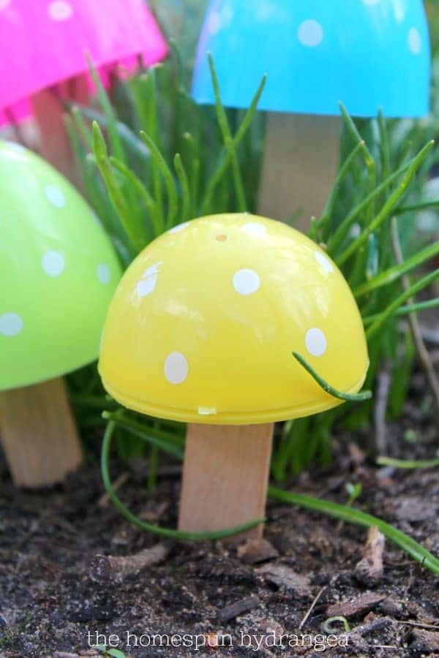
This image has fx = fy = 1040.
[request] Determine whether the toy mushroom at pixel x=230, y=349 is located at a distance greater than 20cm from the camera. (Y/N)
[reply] N.
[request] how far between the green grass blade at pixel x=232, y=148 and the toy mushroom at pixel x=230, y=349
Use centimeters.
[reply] 5.2cm.
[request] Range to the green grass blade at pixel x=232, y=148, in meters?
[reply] 0.201m.
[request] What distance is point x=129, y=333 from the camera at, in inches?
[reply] 6.8in.
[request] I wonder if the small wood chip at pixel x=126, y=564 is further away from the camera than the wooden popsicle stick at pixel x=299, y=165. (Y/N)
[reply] N.
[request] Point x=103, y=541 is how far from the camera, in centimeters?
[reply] 20.8cm.
